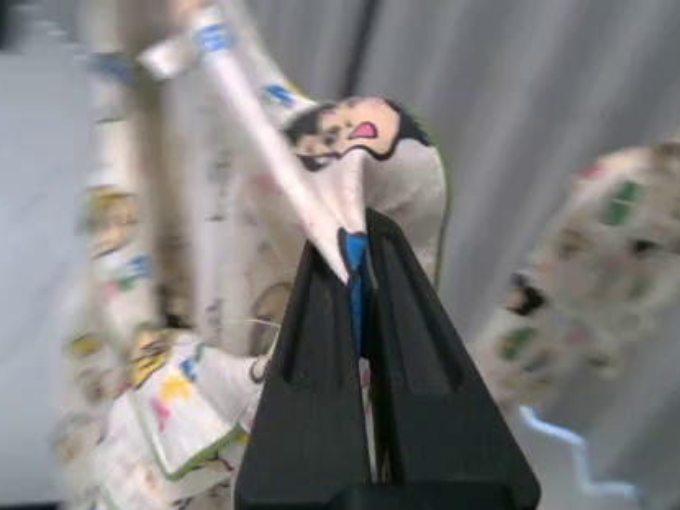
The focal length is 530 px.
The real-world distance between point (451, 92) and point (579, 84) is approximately 32.8 centimetres.
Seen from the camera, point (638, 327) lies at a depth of 72.7 centimetres.
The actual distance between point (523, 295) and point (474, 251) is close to 87.8 centimetres.
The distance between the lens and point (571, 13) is 116.2 centimetres.
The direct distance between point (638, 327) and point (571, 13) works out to 76.4 centimetres.
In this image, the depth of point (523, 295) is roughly 65.4 centimetres.
